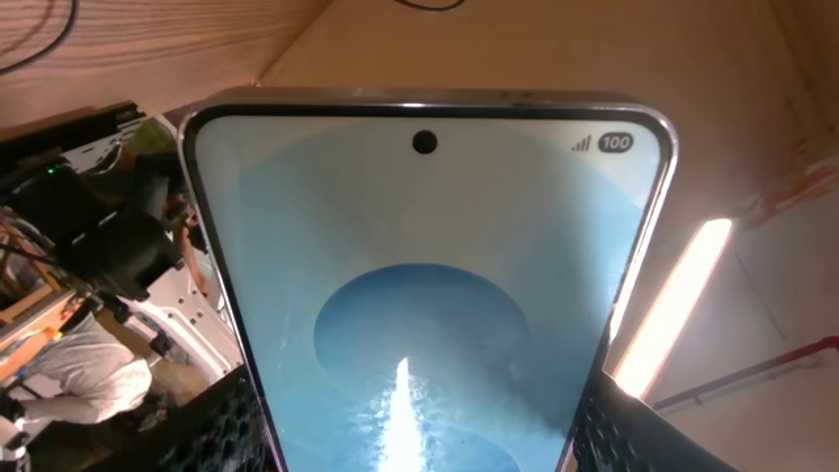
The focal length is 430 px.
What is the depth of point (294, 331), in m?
0.08
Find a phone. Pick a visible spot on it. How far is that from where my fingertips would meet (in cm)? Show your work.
Where the fingertips would meet: at (415, 388), depth ~ 9.5 cm
Phone: at (426, 218), depth ~ 6.7 cm
Forward = object depth - fingertip depth = 6.7 - 9.5 = -2.8 cm
Right of the fingertips ~ 0.2 cm
Down from the fingertips ~ -3.7 cm
Straight-line distance = sqrt(forward**2 + right**2 + down**2) = sqrt((-2.8)**2 + 0.2**2 + (-3.7)**2) = 4.6 cm
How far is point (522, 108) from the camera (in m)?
0.06
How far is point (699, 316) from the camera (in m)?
2.21
